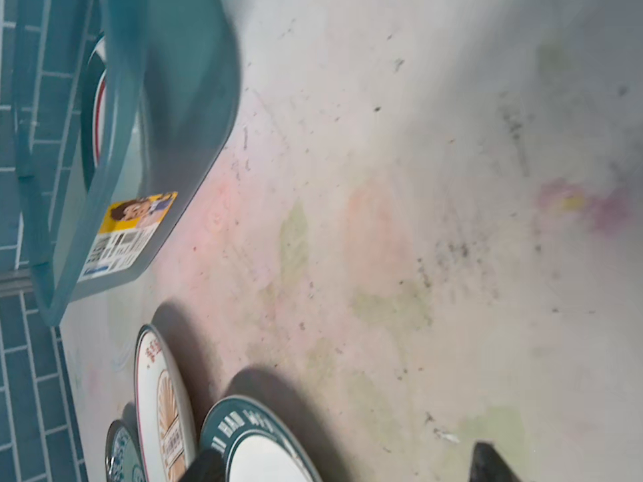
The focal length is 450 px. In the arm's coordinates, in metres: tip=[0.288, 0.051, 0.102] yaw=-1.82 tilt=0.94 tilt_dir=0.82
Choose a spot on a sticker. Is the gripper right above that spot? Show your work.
Sticker: at (130, 222)
Going straight down, the gripper lands at: (543, 353)
Gap right in the picture ~ -0.269 m
Gap up in the picture ~ 0.026 m
Picture right, in the arm's axes = (cos(yaw), sin(yaw)) = (cos(-1.82), sin(-1.82)) = (-0.247, -0.969)
Picture up, in the arm's axes = (-sin(yaw), cos(yaw)) = (0.969, -0.247)
Move = gap right * picture right + gap up * picture up = -0.269 * (-0.247, -0.969) + 0.026 * (0.969, -0.247) = (0.092, 0.254) m
Target = tip + move = (0.288, 0.051) + (0.092, 0.254) = (0.380, 0.305) m
Distance to move = sqrt(0.092**2 + 0.254**2) = 0.270 m
Lined up (within 0.02 m)? 0.270 >= 0.02, so no
